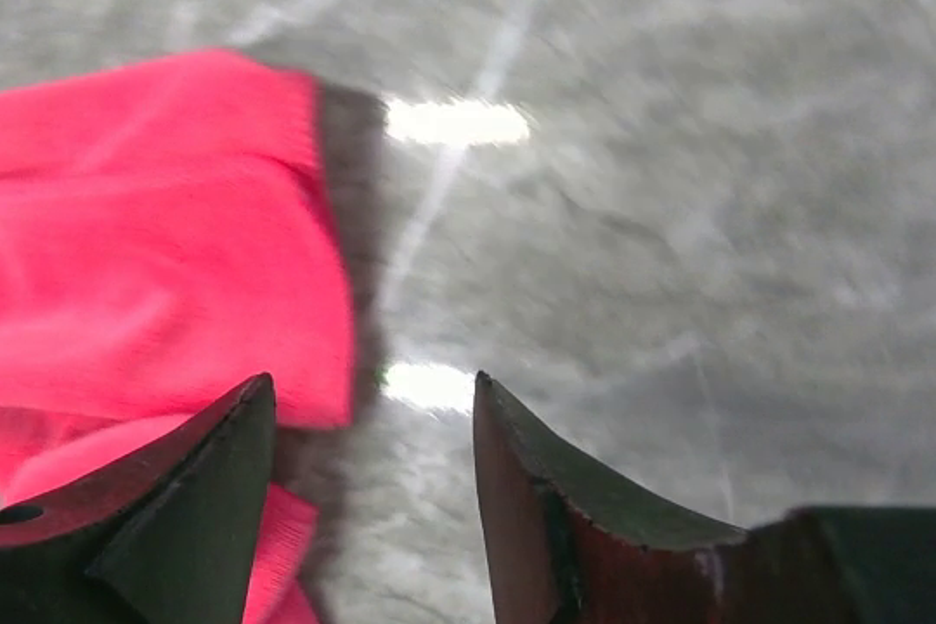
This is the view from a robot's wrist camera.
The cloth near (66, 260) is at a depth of twenty-three centimetres.
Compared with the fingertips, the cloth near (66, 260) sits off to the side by ten centimetres left.
